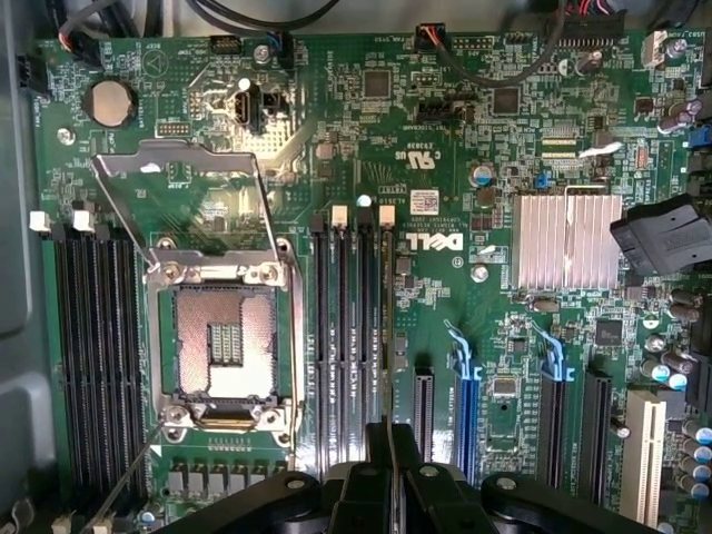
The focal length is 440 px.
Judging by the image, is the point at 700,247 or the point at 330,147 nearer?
the point at 700,247

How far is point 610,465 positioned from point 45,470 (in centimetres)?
28.4

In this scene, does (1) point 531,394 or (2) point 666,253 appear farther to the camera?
(1) point 531,394

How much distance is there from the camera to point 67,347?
21.5cm

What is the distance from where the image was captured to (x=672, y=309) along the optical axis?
7.90 inches

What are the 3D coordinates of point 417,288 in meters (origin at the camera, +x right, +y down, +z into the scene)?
(0.030, 0.008, 0.208)

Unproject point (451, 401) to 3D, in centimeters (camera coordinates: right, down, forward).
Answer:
(4.7, 6.3, 21.4)

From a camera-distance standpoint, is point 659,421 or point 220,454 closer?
point 659,421

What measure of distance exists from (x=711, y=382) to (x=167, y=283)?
0.832ft

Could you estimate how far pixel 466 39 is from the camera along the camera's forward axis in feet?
0.640

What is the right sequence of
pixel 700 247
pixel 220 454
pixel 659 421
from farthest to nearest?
1. pixel 220 454
2. pixel 659 421
3. pixel 700 247

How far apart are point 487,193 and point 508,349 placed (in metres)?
0.075

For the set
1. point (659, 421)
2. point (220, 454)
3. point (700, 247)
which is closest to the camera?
point (700, 247)

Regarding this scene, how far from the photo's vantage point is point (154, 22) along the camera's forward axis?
0.215 metres

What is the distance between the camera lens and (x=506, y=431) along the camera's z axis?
0.214m

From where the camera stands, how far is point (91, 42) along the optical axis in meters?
0.197

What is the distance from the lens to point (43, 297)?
8.44 inches

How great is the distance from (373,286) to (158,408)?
12.5 cm

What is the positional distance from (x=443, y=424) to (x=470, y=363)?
1.55 inches

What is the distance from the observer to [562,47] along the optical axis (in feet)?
0.633

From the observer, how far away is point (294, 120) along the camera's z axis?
0.664 ft

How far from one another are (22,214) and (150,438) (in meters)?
0.123

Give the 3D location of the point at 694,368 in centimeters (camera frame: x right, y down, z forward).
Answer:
(15.6, 4.4, 19.9)
